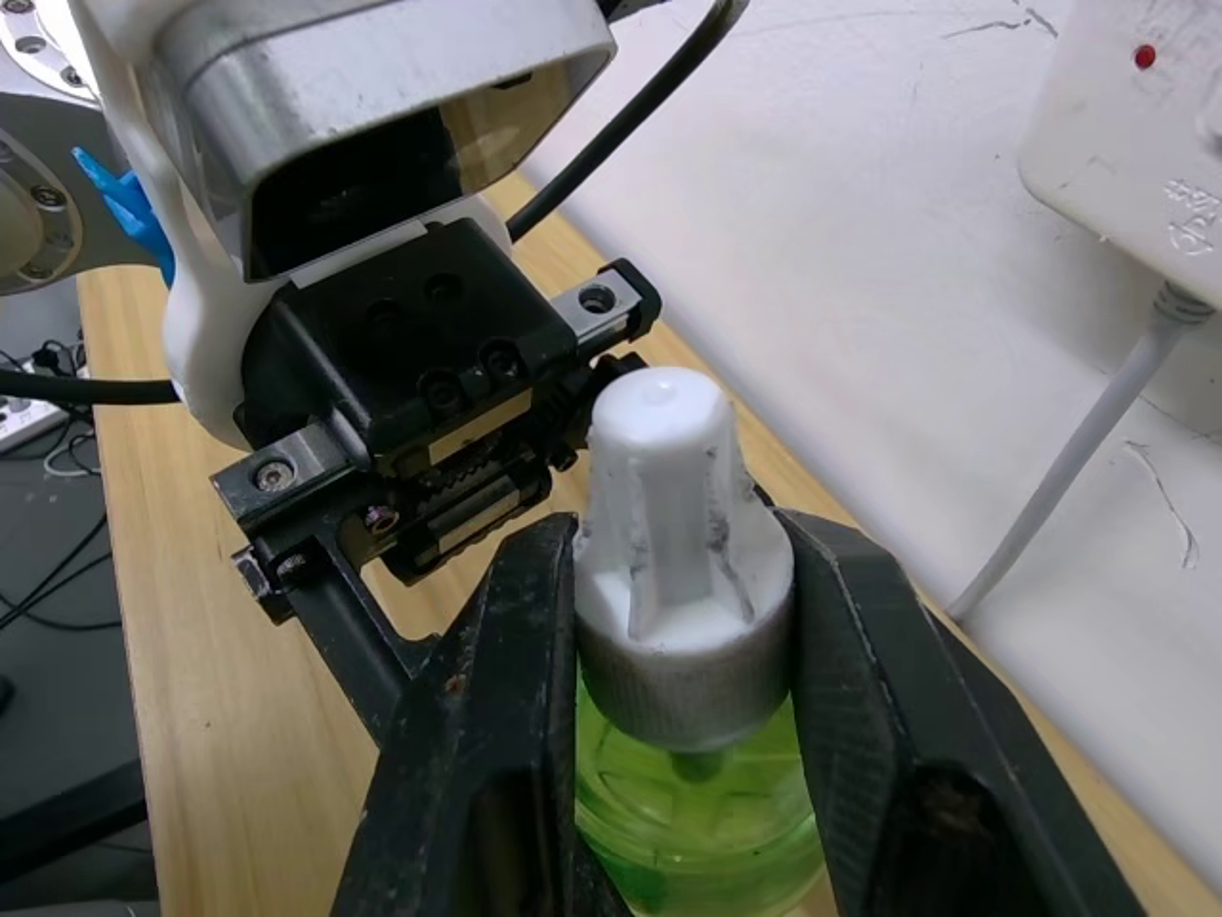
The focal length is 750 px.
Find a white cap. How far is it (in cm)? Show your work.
Pixel: (684, 558)
Endpoints: (683, 369), (683, 751)
Span in pixels = 751 − 369 = 382 px
True span ≈ 4.2 cm
Depth = focal length × true span / span in pixels = 750 × 4.2 / 382 = 8.2 cm
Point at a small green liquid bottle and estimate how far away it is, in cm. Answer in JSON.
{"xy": [684, 858], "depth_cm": 9.7}
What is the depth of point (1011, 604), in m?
0.271
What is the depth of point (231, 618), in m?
0.311
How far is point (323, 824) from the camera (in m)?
0.256
